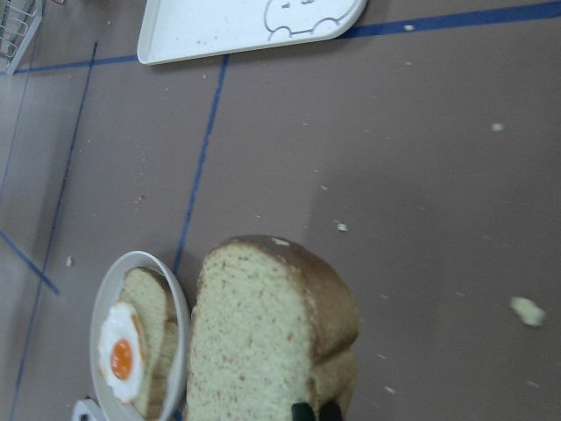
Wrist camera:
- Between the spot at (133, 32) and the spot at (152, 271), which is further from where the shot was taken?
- the spot at (133, 32)
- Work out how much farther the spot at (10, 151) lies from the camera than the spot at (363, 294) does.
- about 0.715 m
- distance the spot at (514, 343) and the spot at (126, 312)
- about 0.372 m
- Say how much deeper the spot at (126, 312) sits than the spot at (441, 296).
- about 0.184 m
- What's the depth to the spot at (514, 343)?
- about 0.230 m
